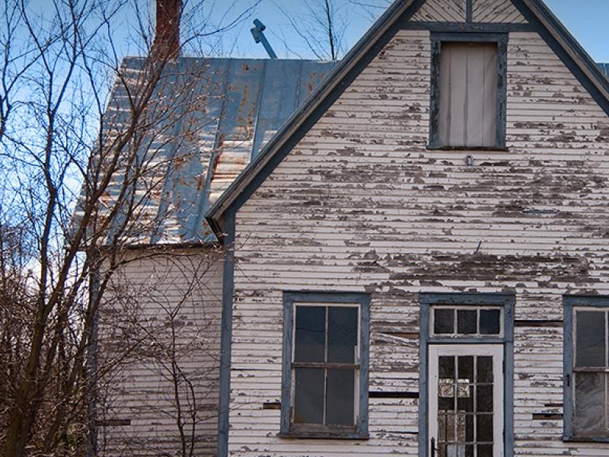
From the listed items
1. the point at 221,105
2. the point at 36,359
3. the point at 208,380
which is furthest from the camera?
the point at 221,105

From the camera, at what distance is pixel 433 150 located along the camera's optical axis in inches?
580

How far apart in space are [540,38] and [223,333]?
198 inches

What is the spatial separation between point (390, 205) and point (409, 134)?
2.85 ft

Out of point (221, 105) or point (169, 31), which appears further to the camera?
point (221, 105)

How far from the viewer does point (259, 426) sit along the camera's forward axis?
47.0ft

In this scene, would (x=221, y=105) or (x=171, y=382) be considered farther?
(x=221, y=105)

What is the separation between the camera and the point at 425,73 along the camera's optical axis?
49.1 ft

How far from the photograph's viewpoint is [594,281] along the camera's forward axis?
1437cm

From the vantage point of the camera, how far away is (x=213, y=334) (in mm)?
15744

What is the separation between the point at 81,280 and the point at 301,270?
8.44 feet

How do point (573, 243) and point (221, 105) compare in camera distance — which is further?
point (221, 105)

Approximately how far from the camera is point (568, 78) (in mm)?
14784

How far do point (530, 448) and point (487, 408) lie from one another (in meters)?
0.65

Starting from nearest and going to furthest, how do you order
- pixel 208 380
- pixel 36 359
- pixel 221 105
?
1. pixel 36 359
2. pixel 208 380
3. pixel 221 105

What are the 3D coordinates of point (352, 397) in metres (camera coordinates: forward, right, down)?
(14.40, 0.53, 1.89)

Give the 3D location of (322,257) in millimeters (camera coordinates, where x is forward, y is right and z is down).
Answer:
(14601, 203, 323)

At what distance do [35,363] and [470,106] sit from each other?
5.69 meters

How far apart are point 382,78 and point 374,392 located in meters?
3.64

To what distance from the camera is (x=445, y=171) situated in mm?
14694

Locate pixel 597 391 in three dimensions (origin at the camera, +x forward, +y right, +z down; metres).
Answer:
(14.27, 3.30, 1.84)

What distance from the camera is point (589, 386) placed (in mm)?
14276

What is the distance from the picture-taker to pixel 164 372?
15880 millimetres
